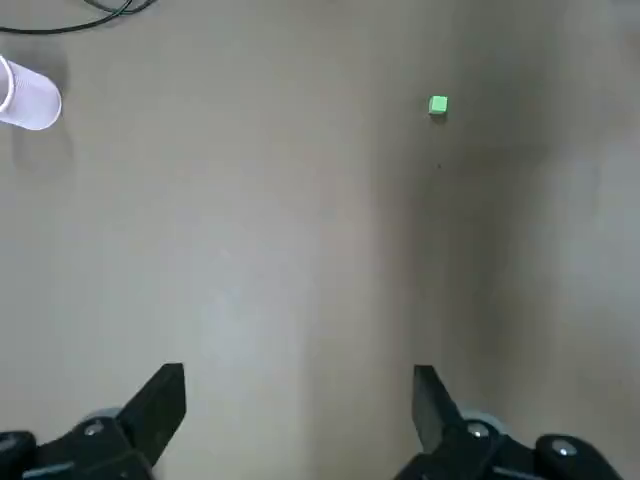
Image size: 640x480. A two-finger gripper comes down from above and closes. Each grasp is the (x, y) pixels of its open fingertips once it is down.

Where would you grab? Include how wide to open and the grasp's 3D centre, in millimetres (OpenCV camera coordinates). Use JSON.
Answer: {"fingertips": [[421, 107], [451, 107]], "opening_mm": 44, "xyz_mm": [168, -203, 568]}

